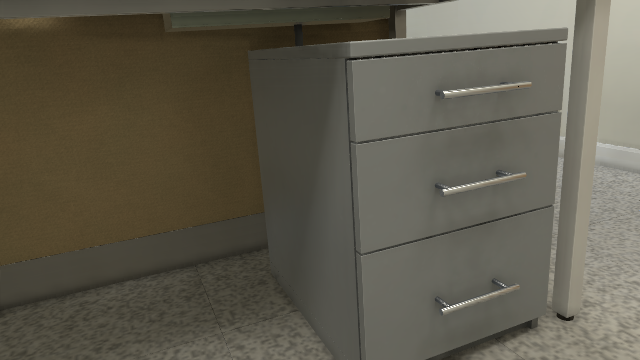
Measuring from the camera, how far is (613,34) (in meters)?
1.935

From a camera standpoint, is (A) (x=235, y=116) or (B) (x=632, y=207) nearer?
(A) (x=235, y=116)

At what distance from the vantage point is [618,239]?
1.342 meters

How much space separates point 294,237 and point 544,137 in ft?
1.774

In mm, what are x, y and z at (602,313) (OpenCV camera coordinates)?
(614, 290, 999)

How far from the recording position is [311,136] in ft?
2.706

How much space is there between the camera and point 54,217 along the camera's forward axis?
1189mm

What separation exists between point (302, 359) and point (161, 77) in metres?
0.794

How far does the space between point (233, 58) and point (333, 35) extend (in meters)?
0.313

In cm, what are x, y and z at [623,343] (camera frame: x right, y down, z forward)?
(59.4, 32.0, 90.0)

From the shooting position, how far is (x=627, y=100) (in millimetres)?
1928

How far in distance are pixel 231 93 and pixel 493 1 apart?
1.843m

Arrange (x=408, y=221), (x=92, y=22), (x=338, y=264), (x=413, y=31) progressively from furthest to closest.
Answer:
(x=413, y=31) → (x=92, y=22) → (x=338, y=264) → (x=408, y=221)

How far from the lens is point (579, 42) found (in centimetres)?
83.7

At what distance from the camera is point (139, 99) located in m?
1.206

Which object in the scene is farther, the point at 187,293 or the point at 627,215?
the point at 627,215

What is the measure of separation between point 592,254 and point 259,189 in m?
0.958

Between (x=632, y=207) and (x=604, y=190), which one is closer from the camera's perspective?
(x=632, y=207)

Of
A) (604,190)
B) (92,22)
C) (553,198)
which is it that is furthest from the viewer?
(604,190)

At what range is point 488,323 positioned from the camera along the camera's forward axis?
0.875 meters

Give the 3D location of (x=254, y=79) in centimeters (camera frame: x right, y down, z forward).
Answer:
(-15.7, -24.1, 110.5)

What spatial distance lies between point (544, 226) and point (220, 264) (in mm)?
886

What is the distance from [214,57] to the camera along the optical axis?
49.47 inches
